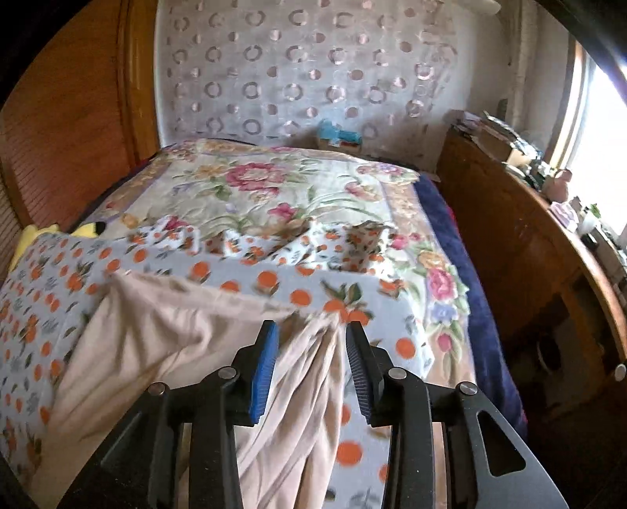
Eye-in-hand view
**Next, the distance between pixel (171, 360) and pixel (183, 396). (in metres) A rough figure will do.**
Best guess: 0.11 m.

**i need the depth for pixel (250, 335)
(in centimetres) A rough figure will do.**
Approximately 18 cm.

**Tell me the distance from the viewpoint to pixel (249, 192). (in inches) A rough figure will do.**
Maybe 32 in.

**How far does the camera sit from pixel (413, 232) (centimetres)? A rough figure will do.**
Close to 75 cm.

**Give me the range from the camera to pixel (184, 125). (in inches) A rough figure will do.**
60 in.

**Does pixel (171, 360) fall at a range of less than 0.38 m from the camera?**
Yes

